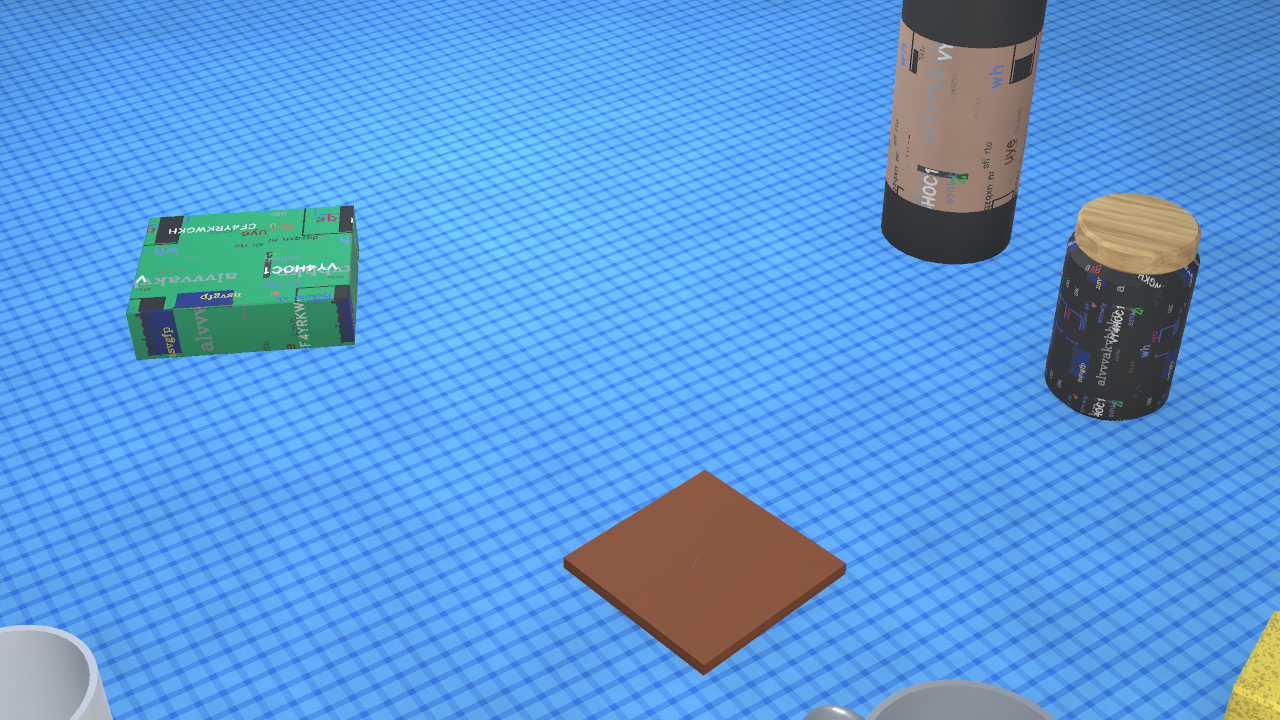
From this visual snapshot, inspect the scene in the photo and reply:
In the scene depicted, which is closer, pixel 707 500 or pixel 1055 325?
pixel 707 500

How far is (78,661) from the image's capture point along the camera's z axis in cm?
64.7

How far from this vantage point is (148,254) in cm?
101.4

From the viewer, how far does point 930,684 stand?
0.61 meters

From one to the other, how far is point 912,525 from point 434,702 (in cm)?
27.2

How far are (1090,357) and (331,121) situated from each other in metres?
0.62

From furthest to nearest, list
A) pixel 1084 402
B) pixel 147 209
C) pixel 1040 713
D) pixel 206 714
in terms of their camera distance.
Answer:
pixel 147 209 > pixel 1084 402 > pixel 206 714 > pixel 1040 713

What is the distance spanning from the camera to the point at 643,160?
1182mm

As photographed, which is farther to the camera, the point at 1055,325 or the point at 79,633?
the point at 1055,325

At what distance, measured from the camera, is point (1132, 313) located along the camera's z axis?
87.9cm

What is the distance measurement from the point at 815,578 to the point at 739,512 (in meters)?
0.06

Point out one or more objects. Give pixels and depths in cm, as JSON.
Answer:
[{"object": "box", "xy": [245, 283], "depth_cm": 98.6}]

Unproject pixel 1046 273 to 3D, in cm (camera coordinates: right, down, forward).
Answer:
(26.7, -5.7, 105.6)

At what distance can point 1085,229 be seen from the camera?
880mm

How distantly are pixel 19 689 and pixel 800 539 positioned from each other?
38.4 cm

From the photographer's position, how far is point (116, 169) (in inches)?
46.25

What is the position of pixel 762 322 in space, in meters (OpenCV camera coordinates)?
(0.077, -0.024, 1.012)

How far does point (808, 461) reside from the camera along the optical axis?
90.1 cm
